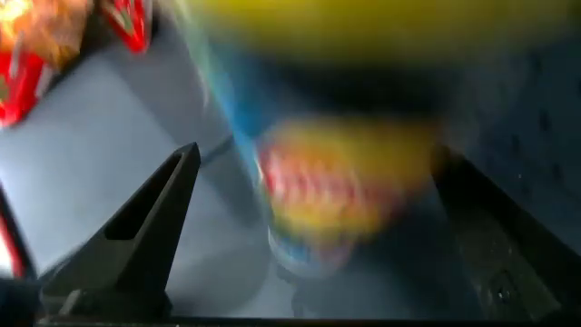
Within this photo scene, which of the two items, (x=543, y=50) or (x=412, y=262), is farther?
(x=412, y=262)

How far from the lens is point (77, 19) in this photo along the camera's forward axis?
28.2 cm

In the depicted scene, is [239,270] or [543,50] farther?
[239,270]

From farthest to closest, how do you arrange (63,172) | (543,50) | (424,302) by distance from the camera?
(63,172), (424,302), (543,50)

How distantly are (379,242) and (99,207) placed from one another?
8.67 inches

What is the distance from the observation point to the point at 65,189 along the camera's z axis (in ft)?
0.809

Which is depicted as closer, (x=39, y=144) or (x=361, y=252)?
(x=361, y=252)

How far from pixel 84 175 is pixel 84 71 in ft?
0.425

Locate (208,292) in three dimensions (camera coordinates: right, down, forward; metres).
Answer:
(-0.055, 0.088, 0.204)

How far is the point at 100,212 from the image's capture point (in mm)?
236

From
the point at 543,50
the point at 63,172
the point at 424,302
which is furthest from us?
the point at 63,172

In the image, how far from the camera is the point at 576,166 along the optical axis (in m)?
0.174

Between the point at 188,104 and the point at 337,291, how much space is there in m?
0.211

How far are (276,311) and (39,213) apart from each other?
0.666ft

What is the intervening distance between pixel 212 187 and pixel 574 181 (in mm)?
244

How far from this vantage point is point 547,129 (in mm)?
173

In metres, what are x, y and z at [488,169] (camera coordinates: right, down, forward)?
(0.147, 0.004, 0.216)

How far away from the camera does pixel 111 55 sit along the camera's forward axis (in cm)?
32.1

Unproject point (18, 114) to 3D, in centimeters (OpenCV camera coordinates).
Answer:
(-25.4, -4.7, 28.0)

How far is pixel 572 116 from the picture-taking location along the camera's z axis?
160 mm

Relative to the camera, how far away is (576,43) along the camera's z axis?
0.140m

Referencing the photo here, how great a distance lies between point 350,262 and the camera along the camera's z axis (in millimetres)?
211

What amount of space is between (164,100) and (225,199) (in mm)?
126
